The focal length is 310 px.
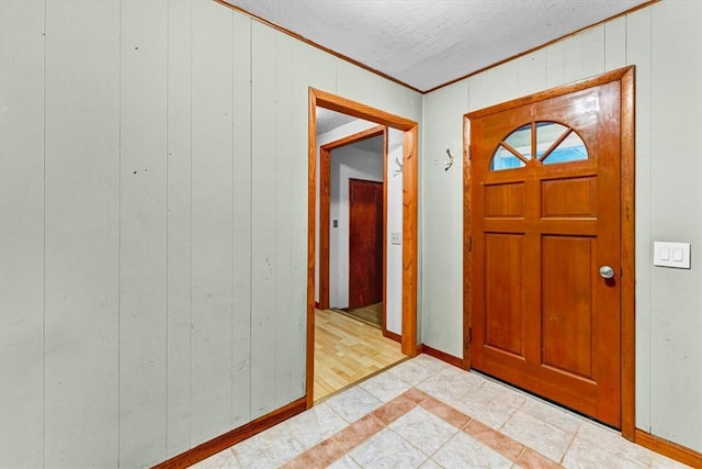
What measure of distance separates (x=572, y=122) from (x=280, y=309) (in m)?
2.16

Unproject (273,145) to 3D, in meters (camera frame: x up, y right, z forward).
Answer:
(0.53, -0.46, 1.83)

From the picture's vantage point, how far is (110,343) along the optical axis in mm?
1335

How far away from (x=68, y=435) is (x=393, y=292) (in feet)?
8.14

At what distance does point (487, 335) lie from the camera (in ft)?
7.79

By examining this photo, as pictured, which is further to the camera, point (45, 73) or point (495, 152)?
point (495, 152)

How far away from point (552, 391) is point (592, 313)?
596 mm

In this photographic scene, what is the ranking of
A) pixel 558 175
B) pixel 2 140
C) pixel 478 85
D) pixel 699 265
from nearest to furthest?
1. pixel 2 140
2. pixel 699 265
3. pixel 558 175
4. pixel 478 85

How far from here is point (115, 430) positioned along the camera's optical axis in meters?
1.35

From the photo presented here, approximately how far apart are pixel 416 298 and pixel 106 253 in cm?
224

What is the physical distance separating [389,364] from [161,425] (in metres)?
1.71

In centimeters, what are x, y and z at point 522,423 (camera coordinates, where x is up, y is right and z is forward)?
(-113, 103, 184)

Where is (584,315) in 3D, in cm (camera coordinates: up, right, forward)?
(-50, 144, 190)

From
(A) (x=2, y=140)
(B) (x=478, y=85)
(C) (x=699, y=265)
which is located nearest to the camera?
(A) (x=2, y=140)

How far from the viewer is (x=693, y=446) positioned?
1536 mm

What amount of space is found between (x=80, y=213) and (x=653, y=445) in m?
3.00

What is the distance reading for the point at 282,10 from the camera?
5.52ft

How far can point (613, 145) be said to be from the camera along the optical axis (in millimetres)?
1766

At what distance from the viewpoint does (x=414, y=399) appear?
2.10 meters

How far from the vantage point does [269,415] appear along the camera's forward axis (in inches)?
71.6

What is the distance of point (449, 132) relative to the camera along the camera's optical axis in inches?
102

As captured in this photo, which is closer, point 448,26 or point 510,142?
point 448,26

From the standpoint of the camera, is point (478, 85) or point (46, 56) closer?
point (46, 56)
